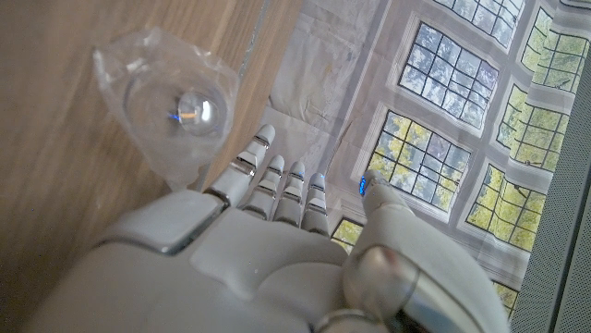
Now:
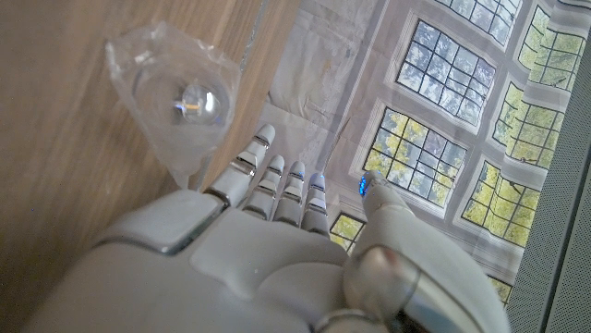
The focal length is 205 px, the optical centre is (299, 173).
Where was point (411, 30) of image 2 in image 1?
[413, 32]
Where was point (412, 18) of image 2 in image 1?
[414, 20]
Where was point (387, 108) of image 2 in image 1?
[389, 111]
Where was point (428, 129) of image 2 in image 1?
[431, 133]
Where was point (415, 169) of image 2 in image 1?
[418, 173]
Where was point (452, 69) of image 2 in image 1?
[455, 72]
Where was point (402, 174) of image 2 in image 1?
[405, 178]
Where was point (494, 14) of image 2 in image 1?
[496, 16]
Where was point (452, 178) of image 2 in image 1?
[456, 181]
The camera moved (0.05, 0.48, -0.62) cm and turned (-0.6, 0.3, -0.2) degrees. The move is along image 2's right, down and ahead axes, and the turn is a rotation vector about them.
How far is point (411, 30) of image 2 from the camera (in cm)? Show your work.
Same point in image 1: (413, 32)
Lens distortion: small, but non-square pixels can throw off triangulation
Depth ~ 53.5 cm
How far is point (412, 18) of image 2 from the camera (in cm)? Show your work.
Same point in image 1: (414, 20)
Lens distortion: small, but non-square pixels can throw off triangulation
Depth ~ 53.5 cm
